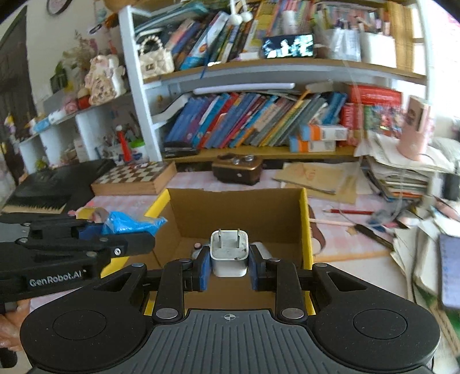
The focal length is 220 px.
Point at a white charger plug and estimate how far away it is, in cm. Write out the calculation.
Pixel: (228, 251)
Edge pixels: (229, 230), (229, 277)
Size in the image = 277 - 230 = 47 px
True size ≈ 3.1 cm
Distance from the camera = focal length * true size / size in the image = 220 * 3.1 / 47 = 14.5 cm
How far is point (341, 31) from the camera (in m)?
0.38
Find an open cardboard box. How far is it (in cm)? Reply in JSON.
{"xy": [235, 212], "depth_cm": 36.5}
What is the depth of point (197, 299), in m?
0.31
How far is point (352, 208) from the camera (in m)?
0.43
